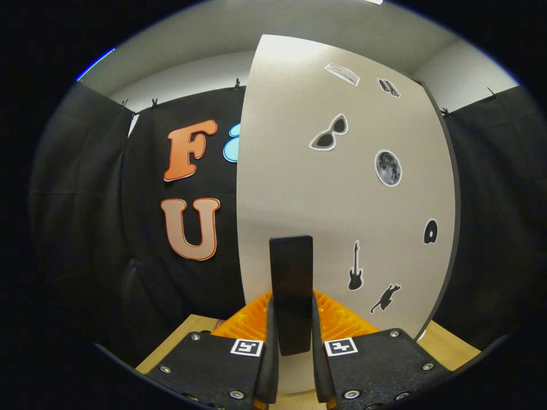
Give the depth of the point at x=427, y=278 relative to the camera.
A) 30 centimetres B) 19 centimetres C) 48 centimetres
=> B
Can you tell me whether the point at x=239, y=316 or the point at x=358, y=242 is closer to the camera?
A) the point at x=358, y=242 B) the point at x=239, y=316
=> B
Estimate the camera's range to the point at x=254, y=128.
A) 18 centimetres B) 11 centimetres
=> A
If I'm looking through this camera, how far away is the point at x=183, y=171?
A) 146 centimetres B) 536 centimetres C) 280 centimetres D) 76 centimetres
=> D
The point at x=239, y=316 is how far from the point at x=183, y=171?
A) 132 centimetres B) 81 centimetres
=> B
Tell me how far into the scene the point at x=216, y=93 sits, measured from the camera.
A) 227 centimetres B) 80 centimetres C) 135 centimetres
=> B
